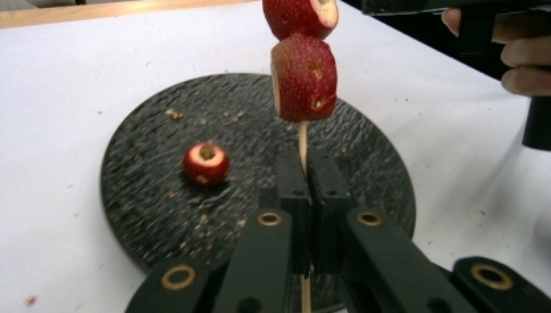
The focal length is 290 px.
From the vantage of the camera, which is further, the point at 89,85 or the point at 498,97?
the point at 498,97

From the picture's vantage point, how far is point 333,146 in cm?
23.6

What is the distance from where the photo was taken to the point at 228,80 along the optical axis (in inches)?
10.22

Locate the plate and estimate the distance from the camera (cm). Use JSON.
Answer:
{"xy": [143, 196], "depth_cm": 16.6}

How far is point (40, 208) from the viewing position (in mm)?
167

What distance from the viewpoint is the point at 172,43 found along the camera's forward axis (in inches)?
13.00

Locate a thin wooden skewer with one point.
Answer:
(303, 138)

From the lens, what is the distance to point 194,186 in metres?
0.186

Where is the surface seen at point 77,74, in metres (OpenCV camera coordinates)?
(-0.182, -0.075, 0.259)

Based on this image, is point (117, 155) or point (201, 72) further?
point (201, 72)

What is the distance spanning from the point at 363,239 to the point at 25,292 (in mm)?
167

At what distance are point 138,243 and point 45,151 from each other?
0.380ft

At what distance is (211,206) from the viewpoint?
17.8 cm

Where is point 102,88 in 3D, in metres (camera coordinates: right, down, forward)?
(-0.155, -0.061, 0.253)

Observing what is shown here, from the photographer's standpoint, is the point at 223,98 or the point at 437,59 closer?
the point at 223,98

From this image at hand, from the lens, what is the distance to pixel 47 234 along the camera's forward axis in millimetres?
158

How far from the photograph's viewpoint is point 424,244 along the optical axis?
0.199m

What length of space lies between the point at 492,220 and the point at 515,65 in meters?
0.124

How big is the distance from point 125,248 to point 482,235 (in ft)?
0.788
